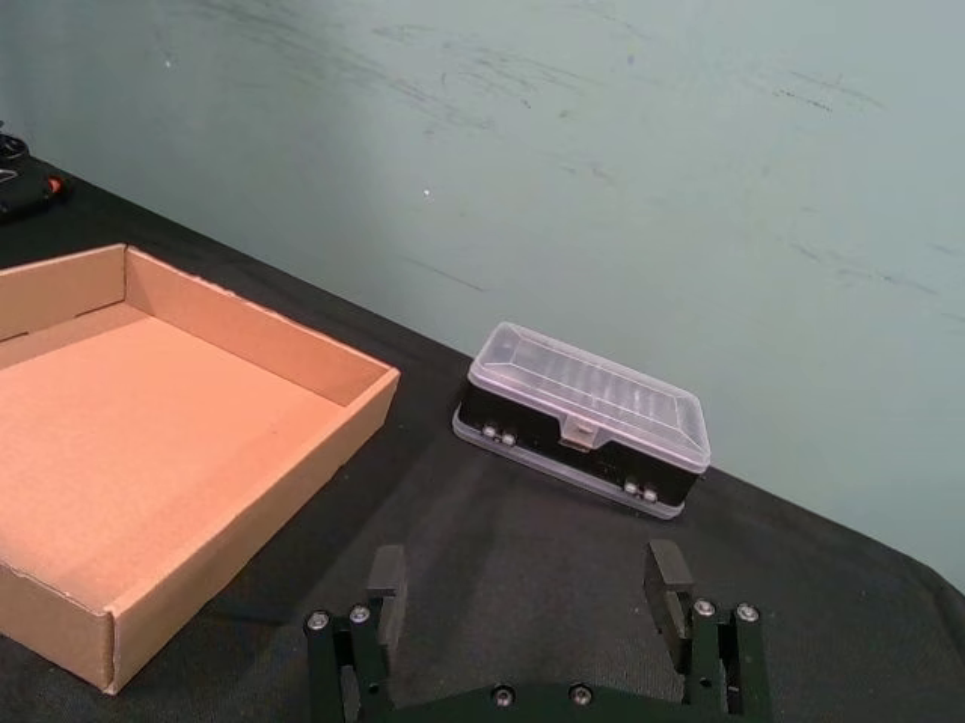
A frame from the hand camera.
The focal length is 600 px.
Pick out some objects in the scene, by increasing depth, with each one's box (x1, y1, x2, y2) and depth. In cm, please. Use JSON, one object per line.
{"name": "open cardboard box", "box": [0, 246, 398, 693], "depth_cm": 30.1}
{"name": "clear plastic storage box", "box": [454, 322, 710, 518], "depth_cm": 35.3}

